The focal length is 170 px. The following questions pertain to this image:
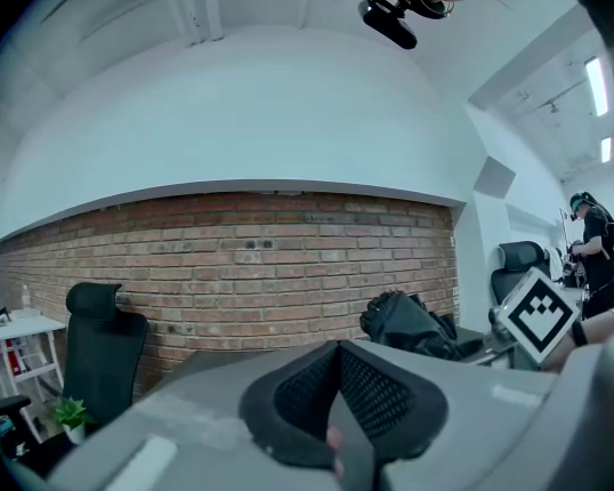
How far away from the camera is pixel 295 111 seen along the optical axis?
67.4 centimetres

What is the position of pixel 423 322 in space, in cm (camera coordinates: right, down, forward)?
(14.2, 9.6, 17.0)

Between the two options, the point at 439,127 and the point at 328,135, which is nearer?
the point at 328,135

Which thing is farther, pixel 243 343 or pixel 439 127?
pixel 439 127

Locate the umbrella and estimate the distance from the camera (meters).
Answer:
(411, 322), 0.176 meters

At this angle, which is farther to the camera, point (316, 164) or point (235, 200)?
point (235, 200)

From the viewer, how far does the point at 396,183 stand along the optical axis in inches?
26.26

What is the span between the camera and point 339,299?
70.8 centimetres

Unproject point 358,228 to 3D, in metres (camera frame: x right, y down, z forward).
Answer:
(0.239, -0.078, 0.768)

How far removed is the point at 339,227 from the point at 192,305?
0.724 metres

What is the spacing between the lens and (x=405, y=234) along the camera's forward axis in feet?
2.578

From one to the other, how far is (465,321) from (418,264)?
1.559 ft

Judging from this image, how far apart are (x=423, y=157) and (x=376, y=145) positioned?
285mm

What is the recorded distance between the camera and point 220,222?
719mm

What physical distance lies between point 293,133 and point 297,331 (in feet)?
2.716

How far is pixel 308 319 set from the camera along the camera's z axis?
26.96 inches

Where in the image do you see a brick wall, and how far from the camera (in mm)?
(248, 252), 710 mm

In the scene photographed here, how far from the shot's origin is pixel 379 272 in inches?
29.25

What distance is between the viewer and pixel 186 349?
24.18 inches
